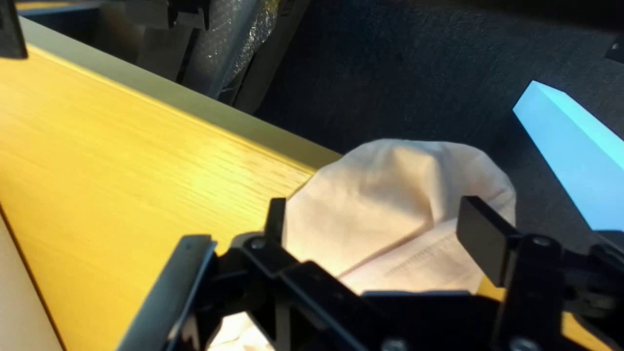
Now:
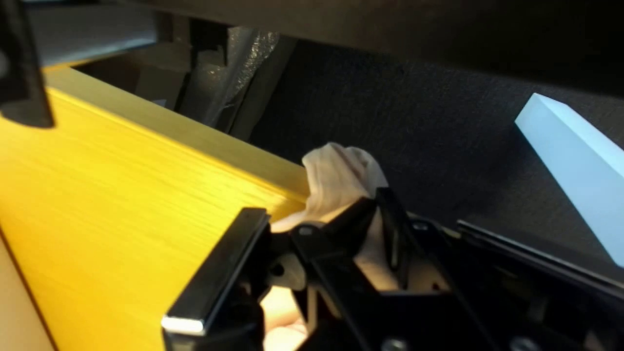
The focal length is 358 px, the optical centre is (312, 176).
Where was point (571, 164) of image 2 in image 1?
[564, 148]
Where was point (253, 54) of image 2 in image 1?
[251, 39]
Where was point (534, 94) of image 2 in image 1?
[533, 82]
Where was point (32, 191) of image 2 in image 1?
[23, 153]
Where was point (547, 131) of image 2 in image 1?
[543, 117]
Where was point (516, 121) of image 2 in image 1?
[514, 109]
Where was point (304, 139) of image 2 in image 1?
[304, 127]
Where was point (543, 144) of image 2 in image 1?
[539, 130]
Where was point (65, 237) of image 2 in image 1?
[55, 199]
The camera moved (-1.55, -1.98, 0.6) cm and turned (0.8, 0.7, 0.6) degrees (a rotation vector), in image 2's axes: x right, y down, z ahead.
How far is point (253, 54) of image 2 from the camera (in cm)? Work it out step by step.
Match in image 1: (251, 39)
Lens distortion: small
Without the rotation = (251, 39) rotated by (-0.8, -0.7, -0.6) degrees = (245, 45)
Shift in y = 45 - 54 = -9 px, too small to triangulate
Estimated depth: about 62.4 cm
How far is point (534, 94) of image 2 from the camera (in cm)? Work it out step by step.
Match in image 1: (533, 82)
Lens distortion: small
Without the rotation = (533, 82) rotated by (-0.8, -0.7, -0.6) degrees = (525, 86)
Shift in x = 525 - 534 = -9 px, too small to triangulate
Estimated depth: about 76.5 cm
